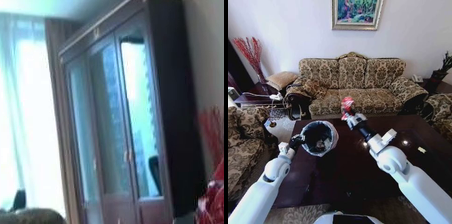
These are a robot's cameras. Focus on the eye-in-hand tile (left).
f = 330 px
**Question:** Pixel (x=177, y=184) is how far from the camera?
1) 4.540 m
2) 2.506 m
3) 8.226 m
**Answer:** 2

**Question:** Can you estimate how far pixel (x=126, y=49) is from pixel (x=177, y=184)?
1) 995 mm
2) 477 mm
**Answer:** 1

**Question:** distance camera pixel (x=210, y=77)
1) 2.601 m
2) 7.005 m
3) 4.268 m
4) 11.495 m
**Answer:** 1

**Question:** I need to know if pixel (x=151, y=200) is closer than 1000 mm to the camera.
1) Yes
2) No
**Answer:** 2

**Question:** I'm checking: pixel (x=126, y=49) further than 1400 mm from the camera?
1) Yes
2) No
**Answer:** 1

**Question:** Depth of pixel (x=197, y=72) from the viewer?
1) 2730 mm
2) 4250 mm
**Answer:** 1

